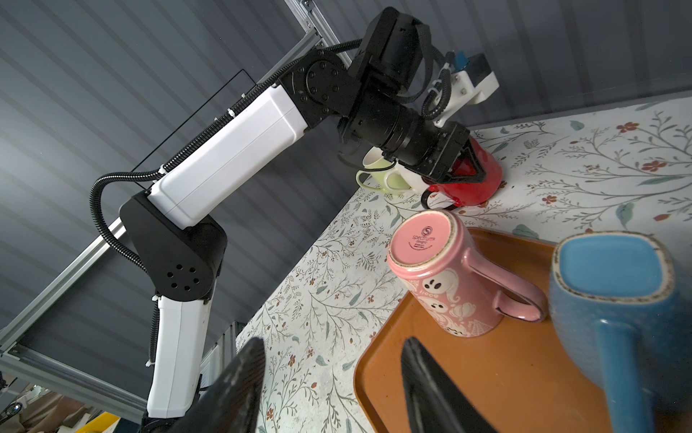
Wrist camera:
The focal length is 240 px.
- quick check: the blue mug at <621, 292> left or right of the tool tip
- right
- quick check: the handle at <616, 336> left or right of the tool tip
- right
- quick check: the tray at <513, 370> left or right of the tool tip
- right
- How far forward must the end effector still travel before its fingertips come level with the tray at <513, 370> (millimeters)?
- 78mm
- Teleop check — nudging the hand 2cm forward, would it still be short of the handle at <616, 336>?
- yes
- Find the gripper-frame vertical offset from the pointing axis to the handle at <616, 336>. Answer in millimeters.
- 36mm down
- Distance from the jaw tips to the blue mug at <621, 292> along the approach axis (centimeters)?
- 4.2cm
